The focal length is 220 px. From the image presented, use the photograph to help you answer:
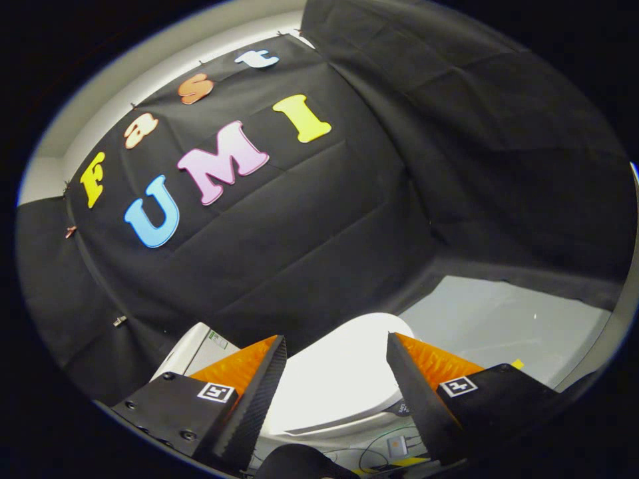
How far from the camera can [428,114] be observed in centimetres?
62.8

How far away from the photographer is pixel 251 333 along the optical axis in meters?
0.984

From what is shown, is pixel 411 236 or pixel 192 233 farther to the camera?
pixel 411 236

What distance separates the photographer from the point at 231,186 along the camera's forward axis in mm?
883

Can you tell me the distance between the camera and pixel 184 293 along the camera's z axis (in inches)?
35.29

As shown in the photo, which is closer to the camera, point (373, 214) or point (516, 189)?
point (516, 189)

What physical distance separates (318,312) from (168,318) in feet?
2.768

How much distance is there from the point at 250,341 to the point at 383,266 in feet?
2.717

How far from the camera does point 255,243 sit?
92.5 cm

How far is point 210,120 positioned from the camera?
0.847 m

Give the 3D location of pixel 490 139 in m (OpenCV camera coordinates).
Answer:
(0.537, -0.383, 0.463)

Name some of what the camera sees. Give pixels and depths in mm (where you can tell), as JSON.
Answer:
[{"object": "small grey box", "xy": [397, 446]}, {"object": "pale grey floor", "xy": [502, 326], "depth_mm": 508}, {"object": "white tank", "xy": [191, 349], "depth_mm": 405}]

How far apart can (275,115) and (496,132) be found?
3.059 ft

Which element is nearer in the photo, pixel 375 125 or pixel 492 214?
pixel 492 214

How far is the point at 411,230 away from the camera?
3.391 feet

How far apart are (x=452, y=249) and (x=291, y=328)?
96.2cm

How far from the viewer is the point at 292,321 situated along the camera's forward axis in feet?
3.294

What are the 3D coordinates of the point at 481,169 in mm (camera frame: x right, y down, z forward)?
(565, -294, 579)
